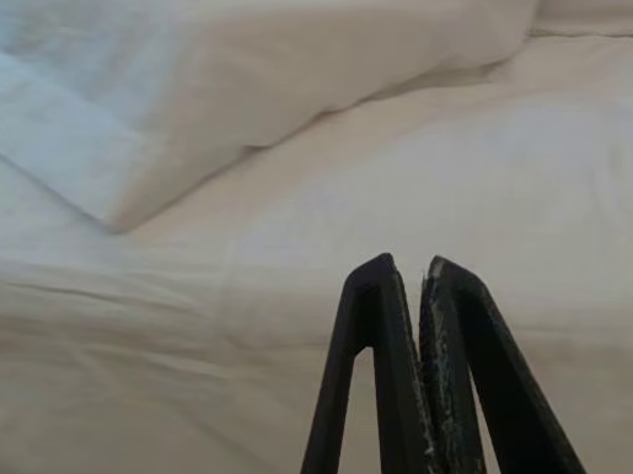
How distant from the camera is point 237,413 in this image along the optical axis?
0.43 metres

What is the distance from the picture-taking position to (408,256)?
39.3 centimetres

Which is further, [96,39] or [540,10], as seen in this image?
[540,10]

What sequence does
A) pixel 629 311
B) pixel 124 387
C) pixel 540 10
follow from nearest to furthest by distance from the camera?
pixel 629 311 → pixel 124 387 → pixel 540 10

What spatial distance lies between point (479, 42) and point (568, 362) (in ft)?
0.74

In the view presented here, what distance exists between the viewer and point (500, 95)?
493mm

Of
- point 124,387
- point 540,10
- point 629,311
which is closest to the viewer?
point 629,311

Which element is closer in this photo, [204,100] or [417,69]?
[204,100]

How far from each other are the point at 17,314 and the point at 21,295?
1.2 centimetres

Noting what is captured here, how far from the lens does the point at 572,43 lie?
569 mm

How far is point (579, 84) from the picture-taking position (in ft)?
1.68

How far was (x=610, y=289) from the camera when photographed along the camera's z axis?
1.227 feet

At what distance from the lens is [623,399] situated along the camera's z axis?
15.04 inches

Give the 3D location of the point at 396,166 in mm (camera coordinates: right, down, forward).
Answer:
(43, -37, 431)

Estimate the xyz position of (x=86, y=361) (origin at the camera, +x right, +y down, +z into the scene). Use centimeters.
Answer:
(-12.3, 6.7, 42.8)

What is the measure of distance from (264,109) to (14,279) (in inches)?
6.17

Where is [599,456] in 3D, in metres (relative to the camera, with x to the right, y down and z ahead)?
(0.148, 0.114, 0.399)

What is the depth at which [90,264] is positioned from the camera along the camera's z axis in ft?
1.35

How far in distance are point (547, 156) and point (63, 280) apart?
0.861 feet

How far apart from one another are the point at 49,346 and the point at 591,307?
281 millimetres

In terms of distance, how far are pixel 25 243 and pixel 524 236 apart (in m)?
0.26

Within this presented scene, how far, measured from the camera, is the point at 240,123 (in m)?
0.42
